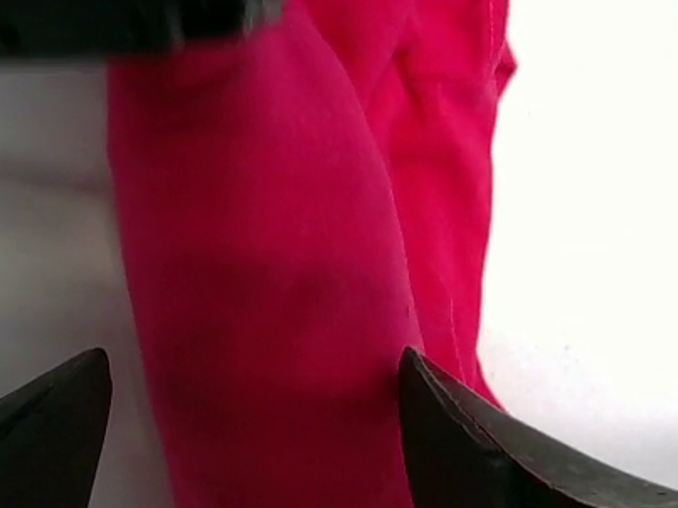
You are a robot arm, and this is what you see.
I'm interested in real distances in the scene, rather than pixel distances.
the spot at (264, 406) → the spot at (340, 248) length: 4.0 cm
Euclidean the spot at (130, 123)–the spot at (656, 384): 26.0 cm
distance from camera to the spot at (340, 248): 15.4 cm
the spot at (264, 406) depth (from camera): 14.9 cm
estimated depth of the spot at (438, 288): 21.5 cm
